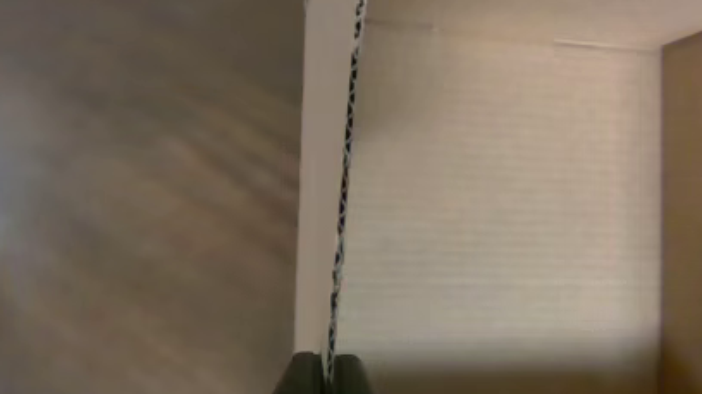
> From this vantage point, how far off is pixel (697, 81)?
A. 96 mm B. 208 mm
B
> I want to know how far pixel (701, 377) is from the camera.
A. 206 mm B. 334 mm
A
> I need to know if pixel (374, 351) is closer than 90 mm to the camera.
A. Yes B. No
B
